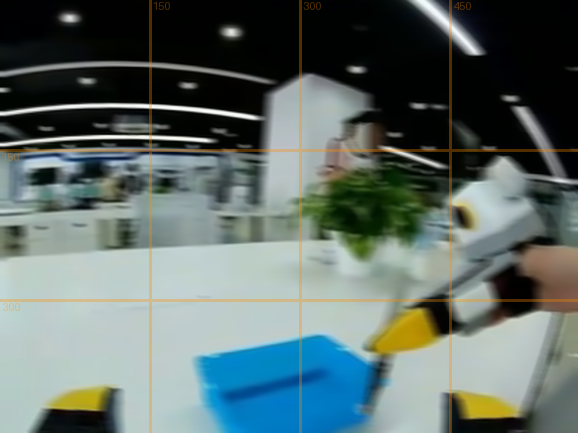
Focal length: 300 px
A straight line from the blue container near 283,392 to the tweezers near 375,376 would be 151 millimetres long.
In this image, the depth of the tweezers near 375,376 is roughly 194 millimetres.
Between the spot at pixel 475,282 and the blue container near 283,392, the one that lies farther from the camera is the blue container near 283,392.
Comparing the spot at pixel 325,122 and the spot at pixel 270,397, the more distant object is the spot at pixel 325,122.
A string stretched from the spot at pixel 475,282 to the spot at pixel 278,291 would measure 536 millimetres.
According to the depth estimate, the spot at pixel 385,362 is 194 millimetres from the camera.
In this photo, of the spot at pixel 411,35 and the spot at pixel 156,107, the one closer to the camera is the spot at pixel 411,35.
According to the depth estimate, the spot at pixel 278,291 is 673 millimetres from the camera.
